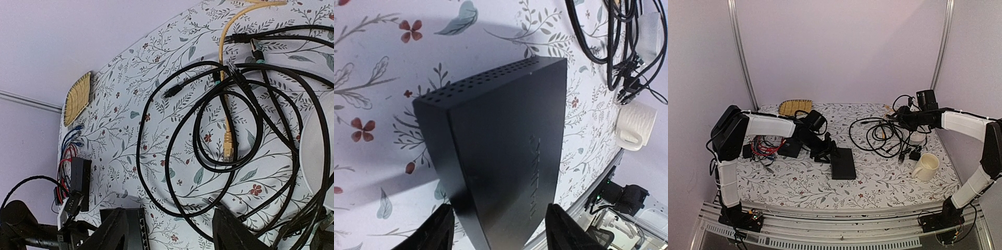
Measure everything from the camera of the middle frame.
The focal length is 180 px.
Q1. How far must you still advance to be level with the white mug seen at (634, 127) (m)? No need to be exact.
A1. About 0.21 meters

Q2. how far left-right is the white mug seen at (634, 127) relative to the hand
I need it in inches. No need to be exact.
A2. Right by 11 inches

